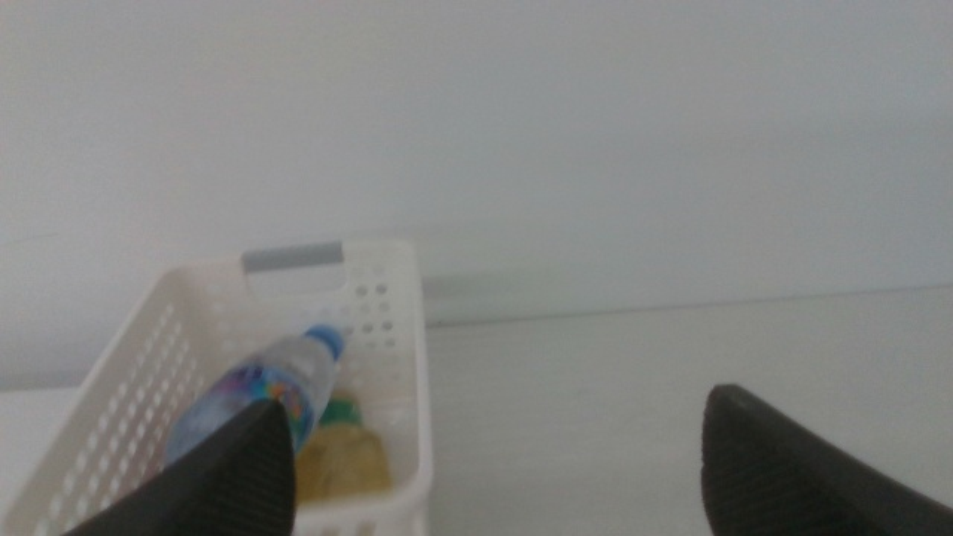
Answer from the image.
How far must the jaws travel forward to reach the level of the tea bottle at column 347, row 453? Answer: 260 millimetres.
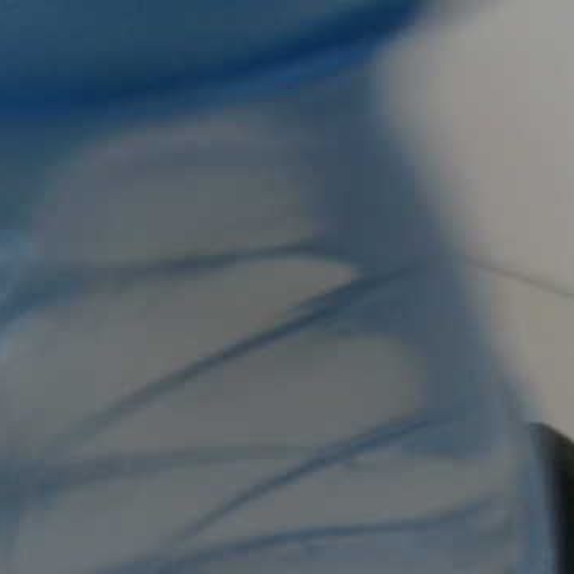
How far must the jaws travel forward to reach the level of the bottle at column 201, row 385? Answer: 102 millimetres.
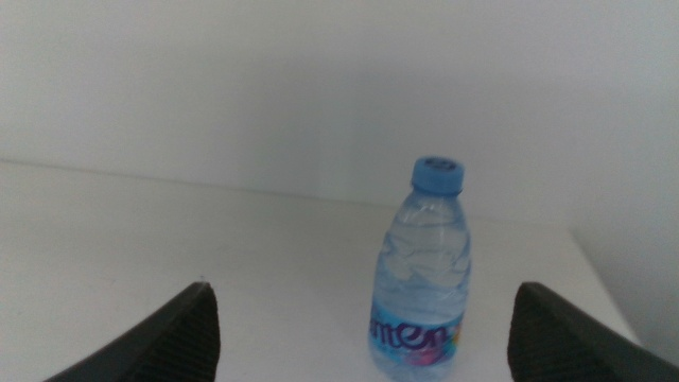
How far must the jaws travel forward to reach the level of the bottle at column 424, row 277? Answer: 172 millimetres.
